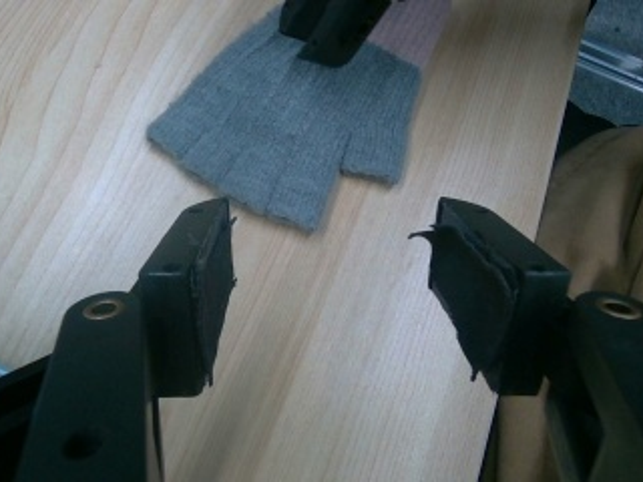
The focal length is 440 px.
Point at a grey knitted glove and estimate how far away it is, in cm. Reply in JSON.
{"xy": [278, 121], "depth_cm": 21.3}
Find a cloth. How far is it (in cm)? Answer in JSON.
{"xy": [635, 209], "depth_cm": 21.7}
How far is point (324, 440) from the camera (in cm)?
17.3
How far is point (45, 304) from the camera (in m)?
0.181
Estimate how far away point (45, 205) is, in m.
0.194
